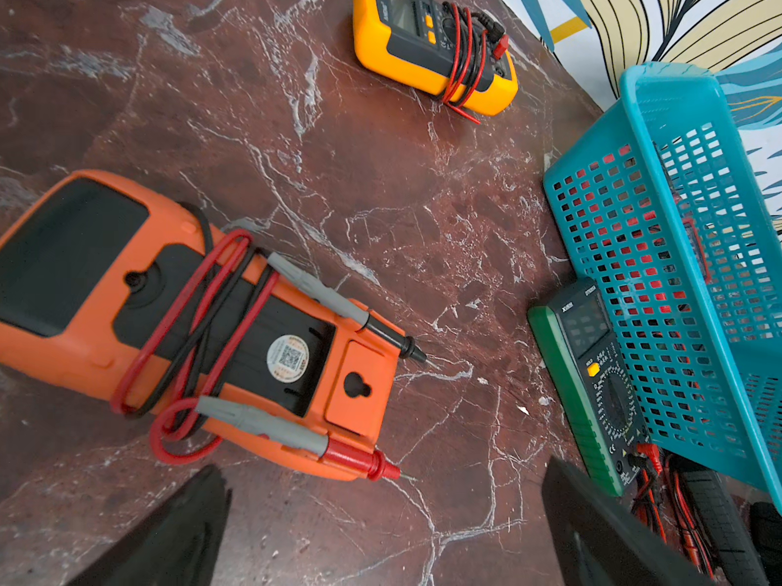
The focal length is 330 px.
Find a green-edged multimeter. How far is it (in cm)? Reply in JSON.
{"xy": [573, 332], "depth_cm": 28.9}
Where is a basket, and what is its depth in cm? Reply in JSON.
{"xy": [652, 192], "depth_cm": 25.5}
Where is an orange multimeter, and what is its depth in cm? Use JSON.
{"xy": [66, 296], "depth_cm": 11.6}
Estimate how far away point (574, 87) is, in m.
0.431
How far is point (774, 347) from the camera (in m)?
0.405
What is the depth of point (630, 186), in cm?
26.9
